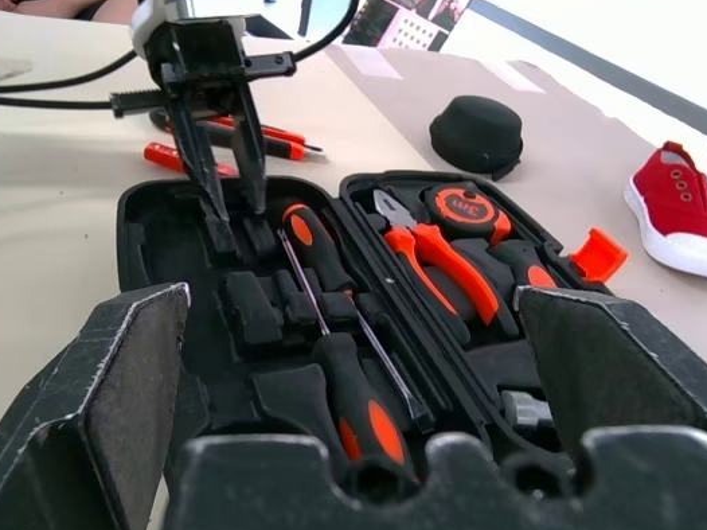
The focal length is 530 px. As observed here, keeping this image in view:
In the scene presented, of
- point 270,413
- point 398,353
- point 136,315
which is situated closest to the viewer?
point 136,315

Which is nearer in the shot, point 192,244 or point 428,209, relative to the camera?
point 192,244

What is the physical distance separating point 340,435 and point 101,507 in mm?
179

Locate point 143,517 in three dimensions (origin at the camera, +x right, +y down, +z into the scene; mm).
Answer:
(-28, 34, 68)

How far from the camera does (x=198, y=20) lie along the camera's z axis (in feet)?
0.883

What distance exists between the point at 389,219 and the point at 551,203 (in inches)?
8.64

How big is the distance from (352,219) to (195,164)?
0.354 ft

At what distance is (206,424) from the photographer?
0.220 m

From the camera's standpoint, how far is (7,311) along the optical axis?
0.262 meters

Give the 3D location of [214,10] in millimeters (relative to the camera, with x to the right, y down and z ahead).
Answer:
(-69, -126, 263)

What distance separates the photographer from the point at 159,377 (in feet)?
0.266

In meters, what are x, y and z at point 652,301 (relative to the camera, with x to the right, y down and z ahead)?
(0.231, 0.029, 0.421)

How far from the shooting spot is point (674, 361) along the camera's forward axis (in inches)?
2.63

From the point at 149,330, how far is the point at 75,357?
0.049 feet

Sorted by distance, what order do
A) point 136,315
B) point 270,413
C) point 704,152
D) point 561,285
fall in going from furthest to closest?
point 704,152 → point 561,285 → point 270,413 → point 136,315

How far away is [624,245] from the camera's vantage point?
48.4cm

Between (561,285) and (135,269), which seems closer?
(135,269)

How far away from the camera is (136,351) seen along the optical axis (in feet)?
0.233

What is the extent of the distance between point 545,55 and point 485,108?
55.6 centimetres

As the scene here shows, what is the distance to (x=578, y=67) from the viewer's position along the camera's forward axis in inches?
37.15

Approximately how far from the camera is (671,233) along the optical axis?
46.6 centimetres

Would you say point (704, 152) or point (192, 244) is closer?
point (192, 244)
